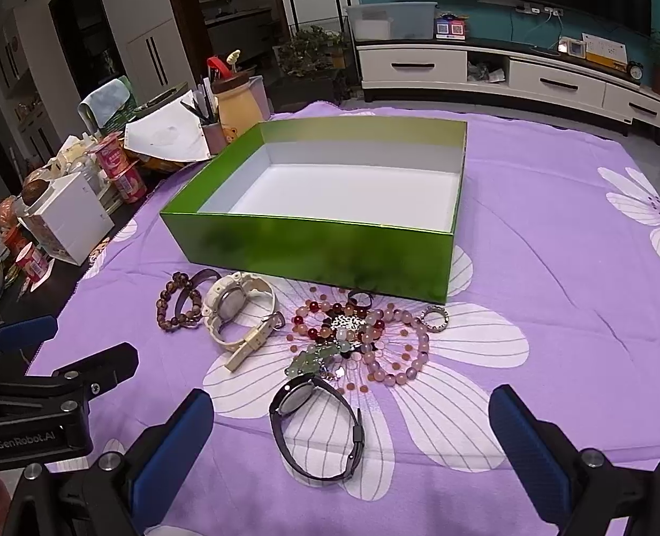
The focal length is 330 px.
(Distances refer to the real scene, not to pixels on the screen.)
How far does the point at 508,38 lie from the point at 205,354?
224.8 centimetres

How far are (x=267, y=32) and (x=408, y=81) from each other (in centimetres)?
259.1

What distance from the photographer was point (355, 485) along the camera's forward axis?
0.172 m

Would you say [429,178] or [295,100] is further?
[295,100]

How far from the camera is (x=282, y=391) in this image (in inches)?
7.66

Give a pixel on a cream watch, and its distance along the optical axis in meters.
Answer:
(237, 307), 0.278 meters

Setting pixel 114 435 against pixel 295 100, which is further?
pixel 295 100

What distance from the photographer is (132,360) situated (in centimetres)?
14.7

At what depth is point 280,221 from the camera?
0.246 m

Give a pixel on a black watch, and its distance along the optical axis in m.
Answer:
(317, 429), 0.202 m

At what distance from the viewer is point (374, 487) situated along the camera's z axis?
16.8 centimetres

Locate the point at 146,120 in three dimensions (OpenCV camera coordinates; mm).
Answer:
(-362, -295, 529)

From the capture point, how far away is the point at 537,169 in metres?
0.363

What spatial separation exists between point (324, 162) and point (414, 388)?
324 mm

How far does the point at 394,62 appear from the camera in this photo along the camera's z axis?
1558 millimetres

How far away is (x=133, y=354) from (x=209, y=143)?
1.577ft

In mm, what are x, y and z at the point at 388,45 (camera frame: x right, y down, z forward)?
(294, -1232, 1485)

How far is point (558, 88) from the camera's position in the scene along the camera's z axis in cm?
130.1

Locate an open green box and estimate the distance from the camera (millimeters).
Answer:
(314, 250), 258 millimeters

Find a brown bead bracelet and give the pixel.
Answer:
[176, 301]

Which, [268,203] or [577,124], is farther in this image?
[577,124]
